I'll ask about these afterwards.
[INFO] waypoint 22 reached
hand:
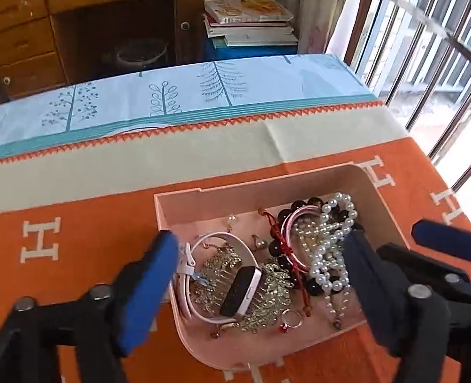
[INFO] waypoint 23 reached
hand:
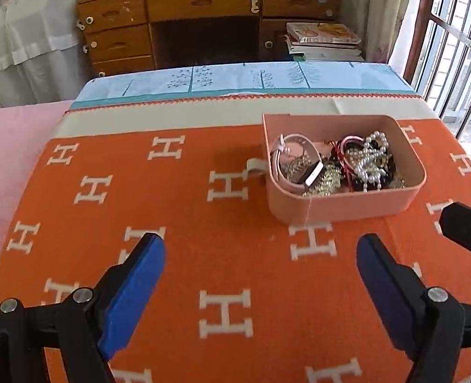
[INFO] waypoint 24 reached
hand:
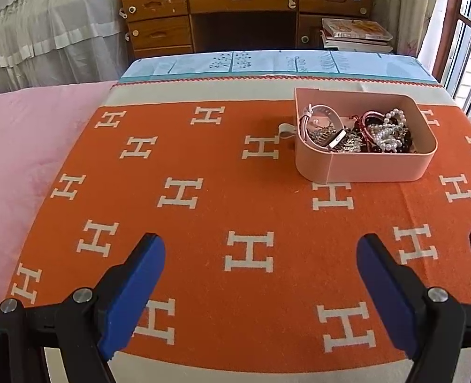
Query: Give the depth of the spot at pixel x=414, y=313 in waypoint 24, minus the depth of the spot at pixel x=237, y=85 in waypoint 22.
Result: -29.8cm
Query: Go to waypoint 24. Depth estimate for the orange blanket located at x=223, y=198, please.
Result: 32.1cm
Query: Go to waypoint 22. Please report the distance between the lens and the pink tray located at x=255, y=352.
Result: 18.9cm
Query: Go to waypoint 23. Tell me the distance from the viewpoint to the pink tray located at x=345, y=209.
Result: 27.0cm
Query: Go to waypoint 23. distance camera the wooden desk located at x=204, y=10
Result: 102.2cm
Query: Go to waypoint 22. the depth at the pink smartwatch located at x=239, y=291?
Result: 19.5cm
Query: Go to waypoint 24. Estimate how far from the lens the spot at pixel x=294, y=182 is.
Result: 32.3cm
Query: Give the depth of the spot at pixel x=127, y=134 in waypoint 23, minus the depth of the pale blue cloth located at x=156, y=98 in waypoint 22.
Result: 5.9cm
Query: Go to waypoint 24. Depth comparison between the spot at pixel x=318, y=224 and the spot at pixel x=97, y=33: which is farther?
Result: The spot at pixel x=97, y=33
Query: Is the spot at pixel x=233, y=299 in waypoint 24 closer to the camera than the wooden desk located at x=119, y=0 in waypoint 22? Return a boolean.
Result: True
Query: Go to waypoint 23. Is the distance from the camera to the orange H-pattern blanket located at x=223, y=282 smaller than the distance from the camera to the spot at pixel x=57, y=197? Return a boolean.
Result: True
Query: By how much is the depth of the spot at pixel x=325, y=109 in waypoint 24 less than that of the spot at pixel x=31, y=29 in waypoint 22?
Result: 41.0cm
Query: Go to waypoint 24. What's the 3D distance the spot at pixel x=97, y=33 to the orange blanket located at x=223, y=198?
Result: 130.1cm
